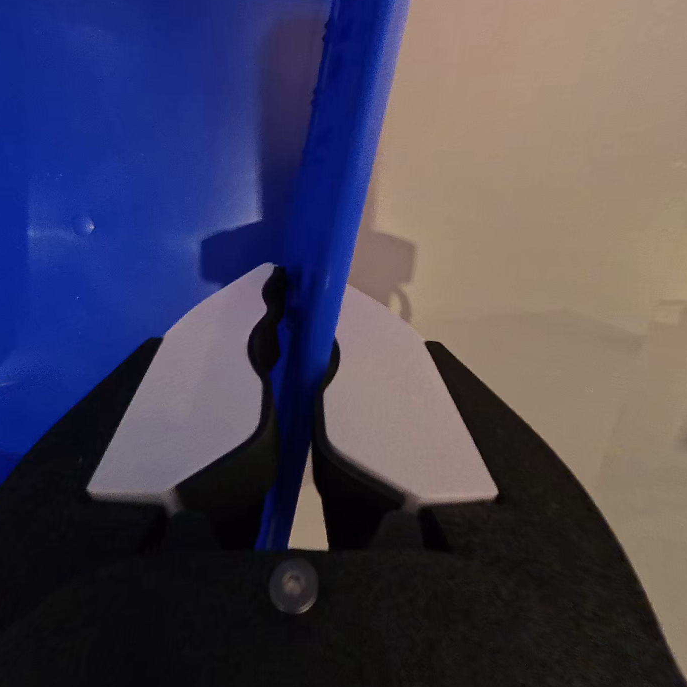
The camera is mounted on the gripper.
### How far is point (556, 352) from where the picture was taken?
Estimated at 8.3 in.

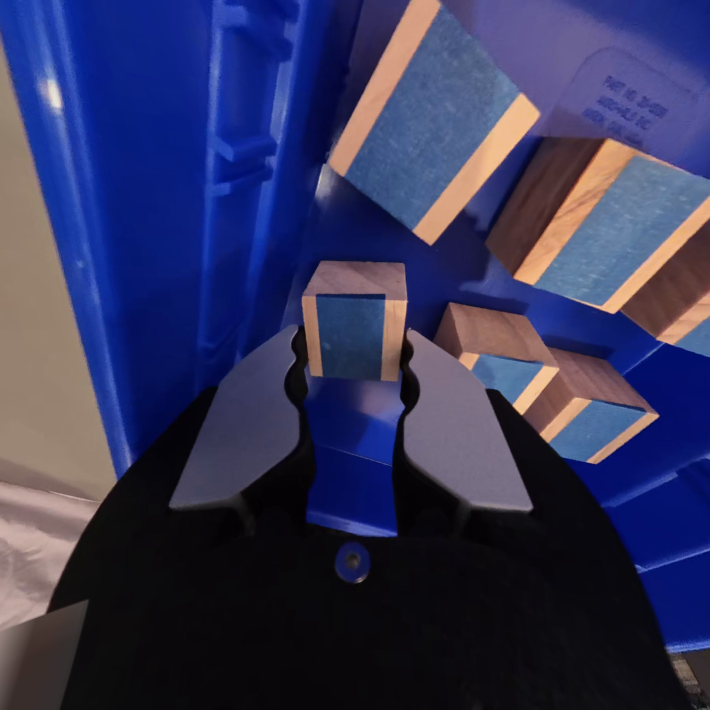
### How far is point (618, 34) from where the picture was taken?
Estimated at 3.5 in.

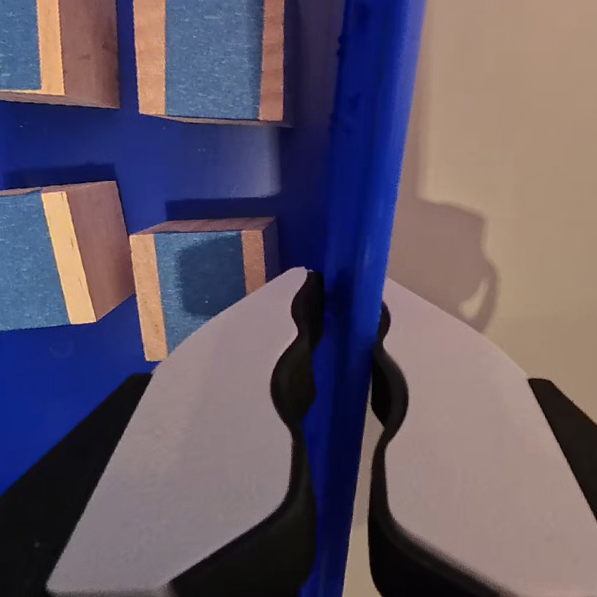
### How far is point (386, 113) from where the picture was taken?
Estimated at 3.9 in.

